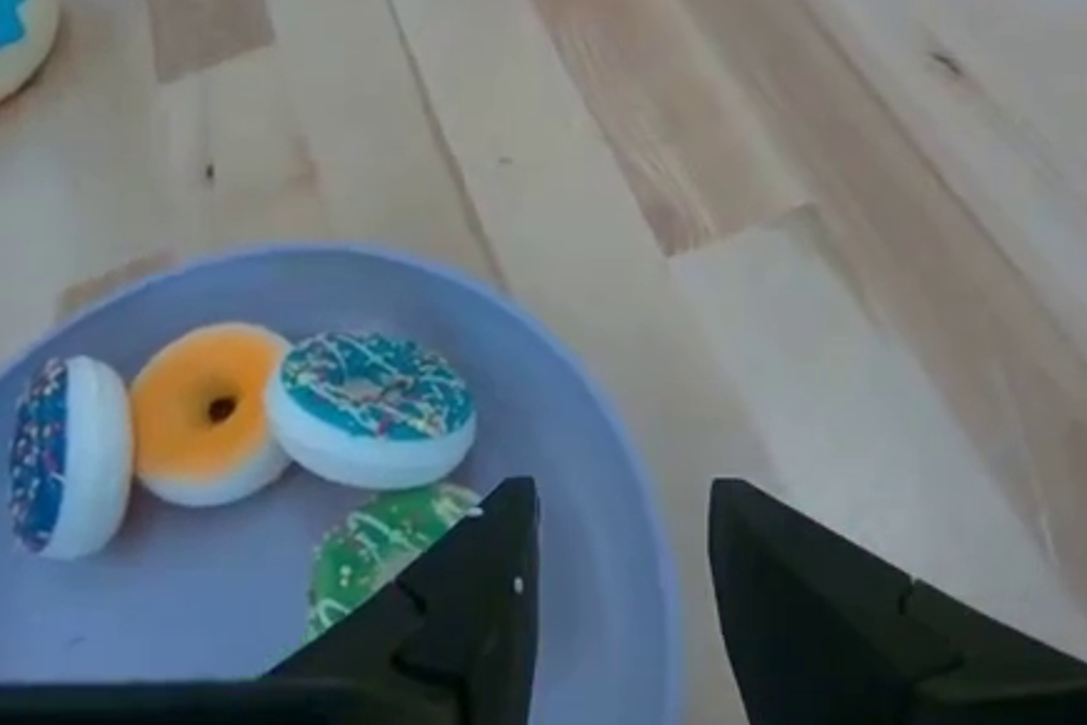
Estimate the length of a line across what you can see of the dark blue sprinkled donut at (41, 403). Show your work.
Physical size ≈ 4.2 cm
Opposite edges: (38, 373), (38, 551)
Apparent size = 551 - 373 = 178 px
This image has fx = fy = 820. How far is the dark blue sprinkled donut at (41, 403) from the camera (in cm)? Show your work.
Depth = focal length × physical size / apparent size = 820 × 4.2 / 178 = 19.3 cm
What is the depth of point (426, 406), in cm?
18.3
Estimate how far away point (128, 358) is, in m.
0.219
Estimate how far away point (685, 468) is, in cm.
19.8
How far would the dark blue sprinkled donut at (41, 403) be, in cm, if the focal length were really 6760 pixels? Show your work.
Depth = focal length × physical size / apparent size = 6760 × 4.2 / 178 = 159.5 cm
